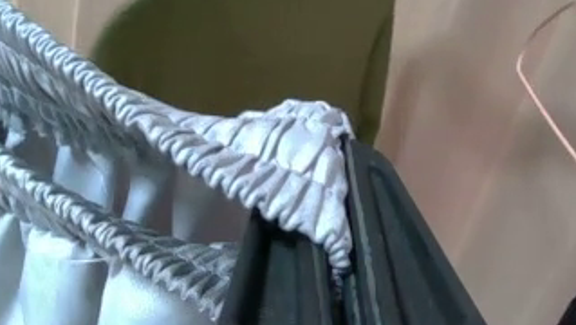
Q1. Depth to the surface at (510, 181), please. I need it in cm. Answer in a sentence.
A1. The range from the camera to the surface at (510, 181) is 63.7 centimeters.

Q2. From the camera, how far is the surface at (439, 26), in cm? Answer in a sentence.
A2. The distance from the camera to the surface at (439, 26) is 60.0 centimeters.

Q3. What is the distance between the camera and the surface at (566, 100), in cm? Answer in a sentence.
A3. Measured from the camera, the surface at (566, 100) is 58.0 centimeters away.

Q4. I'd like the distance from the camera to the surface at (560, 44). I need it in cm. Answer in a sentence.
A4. The surface at (560, 44) is at a depth of 56.2 centimeters.

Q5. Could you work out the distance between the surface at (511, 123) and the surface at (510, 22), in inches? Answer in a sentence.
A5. A string stretched from the surface at (511, 123) to the surface at (510, 22) would measure 4.1 inches.

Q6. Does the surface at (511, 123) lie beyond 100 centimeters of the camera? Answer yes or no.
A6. no

